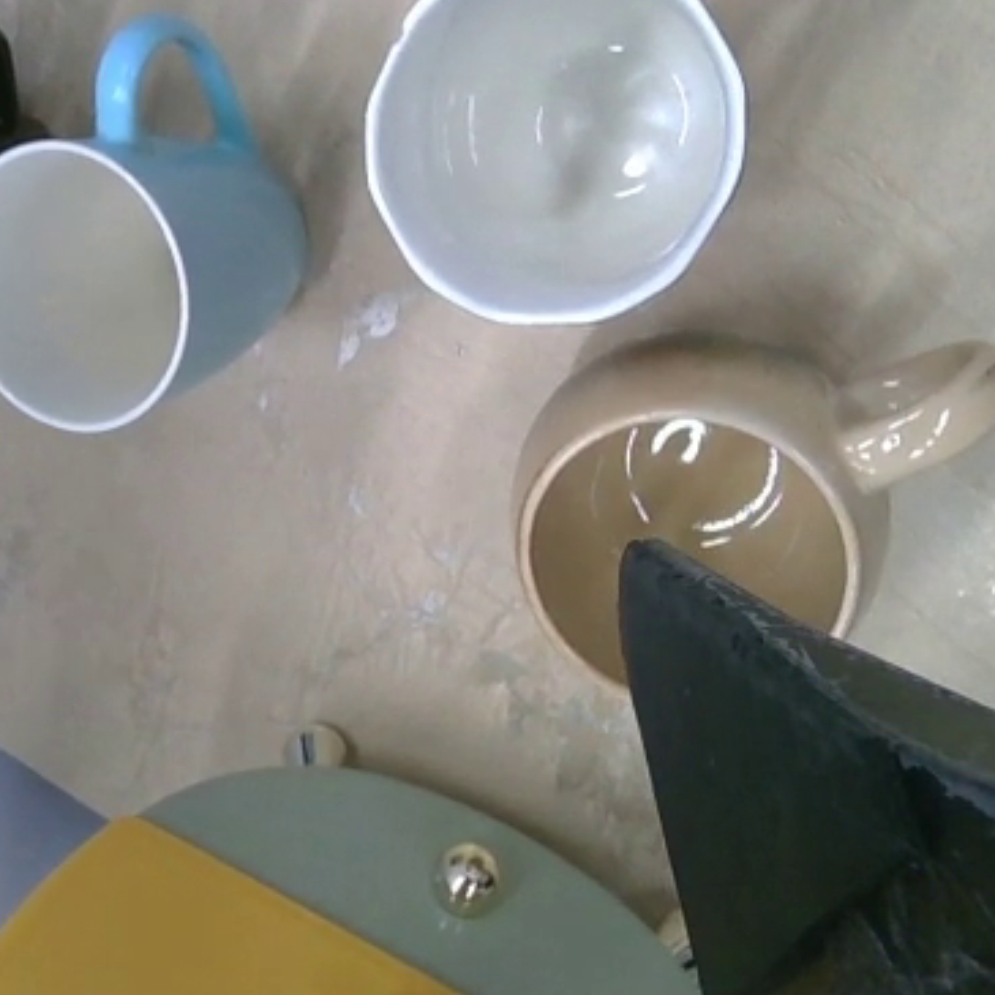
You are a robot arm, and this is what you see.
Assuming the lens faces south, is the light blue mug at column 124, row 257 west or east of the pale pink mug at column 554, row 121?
East
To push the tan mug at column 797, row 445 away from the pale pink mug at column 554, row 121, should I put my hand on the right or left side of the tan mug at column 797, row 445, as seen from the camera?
Left
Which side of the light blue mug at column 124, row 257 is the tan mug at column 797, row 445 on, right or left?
Right
